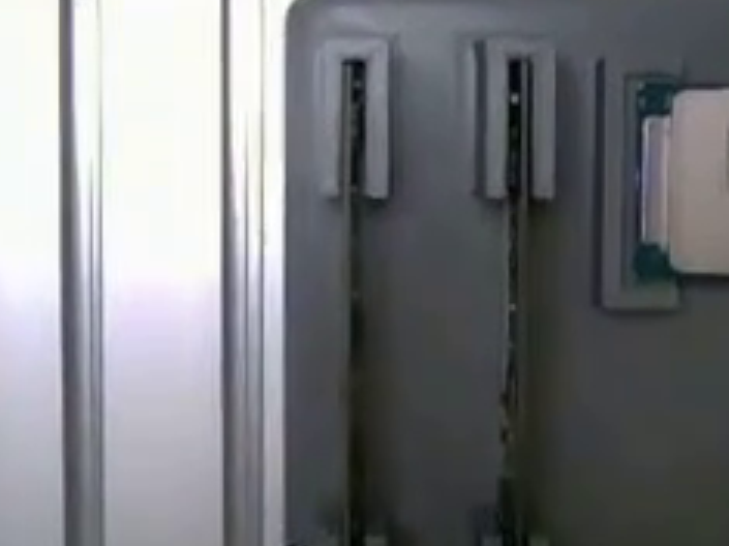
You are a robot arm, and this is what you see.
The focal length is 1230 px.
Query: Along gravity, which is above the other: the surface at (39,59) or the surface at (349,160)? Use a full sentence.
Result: Of the surface at (39,59) and the surface at (349,160), the surface at (349,160) is higher.
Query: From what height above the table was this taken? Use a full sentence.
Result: The lens's height over the table is 0.297 m.
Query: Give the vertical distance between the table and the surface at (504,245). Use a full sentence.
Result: Measured up from the table, the surface at (504,245) is at 0.016 m.
